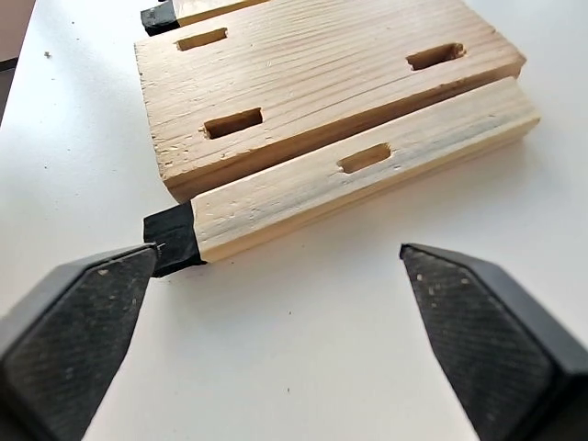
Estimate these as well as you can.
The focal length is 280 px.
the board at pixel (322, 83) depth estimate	16.9 centimeters
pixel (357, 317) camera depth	13.9 centimeters
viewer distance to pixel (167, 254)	13.9 centimeters
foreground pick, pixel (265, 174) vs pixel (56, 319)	pixel (56, 319)
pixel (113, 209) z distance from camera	17.4 centimeters
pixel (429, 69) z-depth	16.8 centimeters
